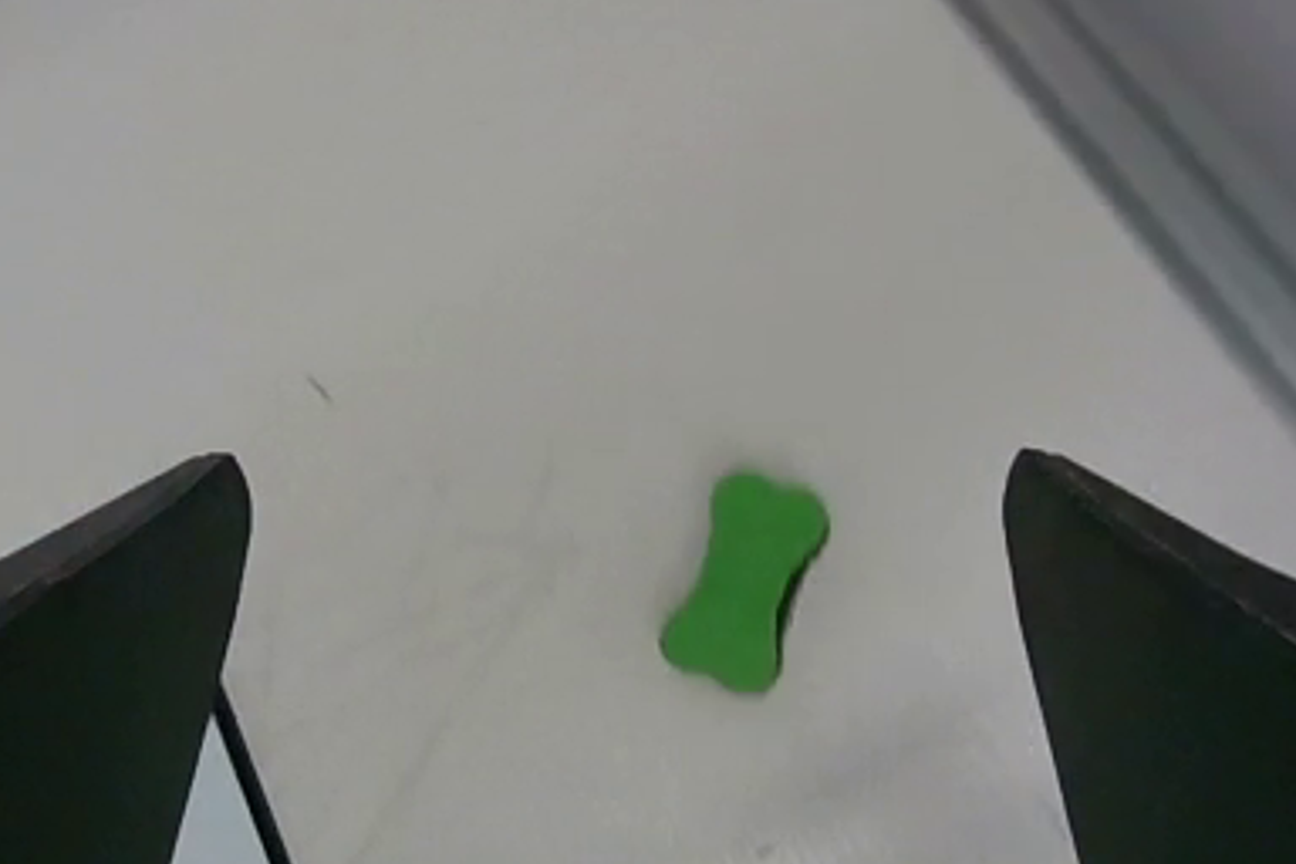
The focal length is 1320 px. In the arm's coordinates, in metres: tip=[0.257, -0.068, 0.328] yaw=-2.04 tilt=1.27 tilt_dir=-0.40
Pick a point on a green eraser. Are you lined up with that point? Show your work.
Green eraser: pixel (767, 524)
Where the gripper would land, going straight down: (844, 733)
Offset right in the image ≈ -0.021 m
Offset up in the image ≈ 0.069 m
Image right, in the arm's axes = (cos(yaw), sin(yaw)) = (cos(-2.04), sin(-2.04)) = (-0.452, -0.892)
Image up, in the arm's axes = (-sin(yaw), cos(yaw)) = (0.892, -0.452)
Move = offset right × image right + offset up × image up = -0.021 × (-0.452, -0.892) + 0.069 × (0.892, -0.452) = (0.071, -0.012) m
Target = tip + move = (0.257, -0.068) + (0.071, -0.012) = (0.328, -0.080) m
Distance to move = √(0.071² + (-0.012)²) = 0.072 m
Lined up (within 0.02 m)? 0.072 ≥ 0.02, so no
